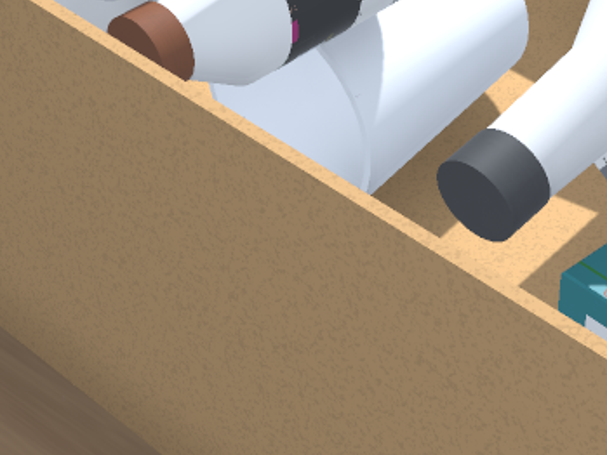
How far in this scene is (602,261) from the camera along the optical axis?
585mm

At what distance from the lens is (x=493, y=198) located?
56.3cm

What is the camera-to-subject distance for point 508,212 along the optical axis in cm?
56.2

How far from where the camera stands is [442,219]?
746 millimetres

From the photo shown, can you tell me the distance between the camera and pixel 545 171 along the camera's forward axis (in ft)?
1.863

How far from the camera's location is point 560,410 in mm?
472

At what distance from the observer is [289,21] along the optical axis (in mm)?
640

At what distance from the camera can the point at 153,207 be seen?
57.6 centimetres
